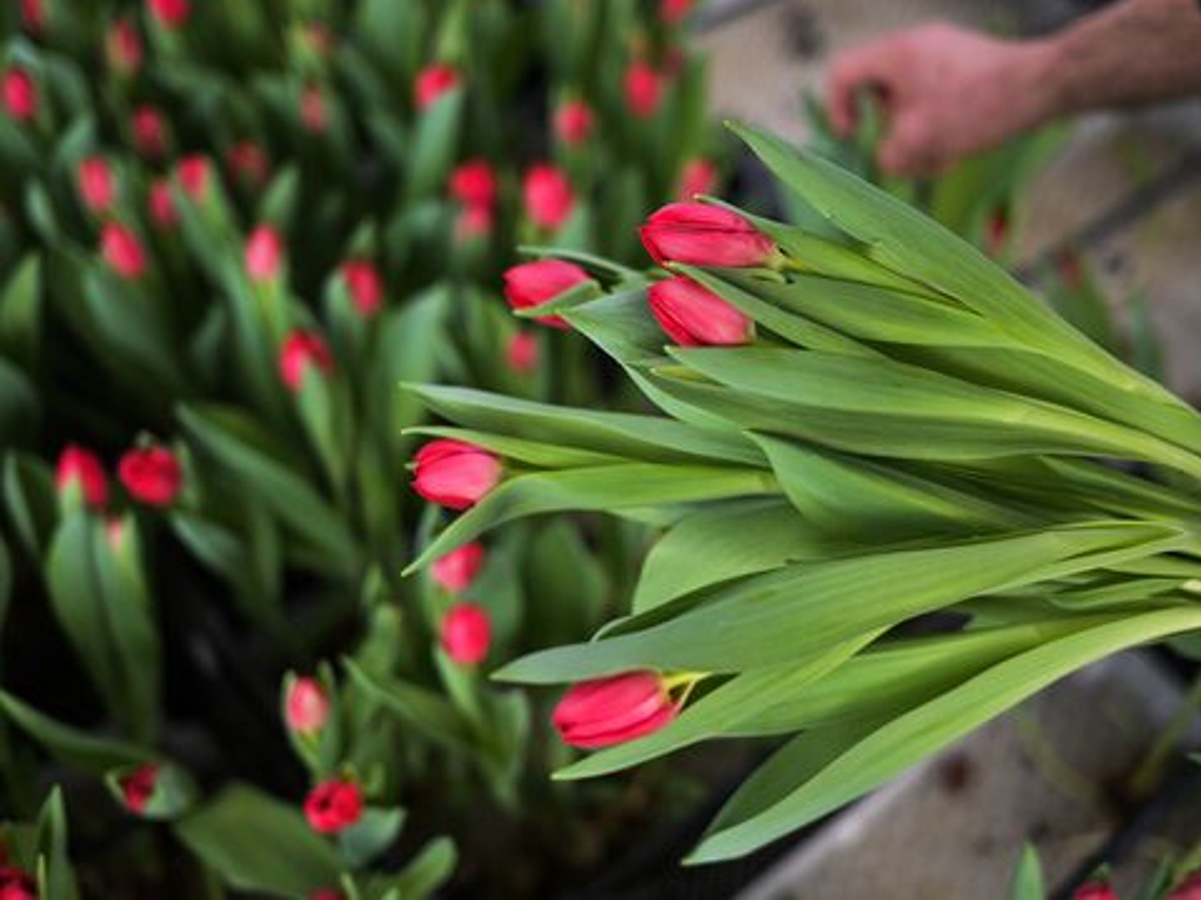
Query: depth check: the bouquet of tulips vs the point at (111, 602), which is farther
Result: point at (111, 602)
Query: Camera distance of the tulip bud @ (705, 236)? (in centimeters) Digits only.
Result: 81.9
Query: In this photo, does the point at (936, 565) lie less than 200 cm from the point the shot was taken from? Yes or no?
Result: yes
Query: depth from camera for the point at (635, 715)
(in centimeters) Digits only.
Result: 82.4
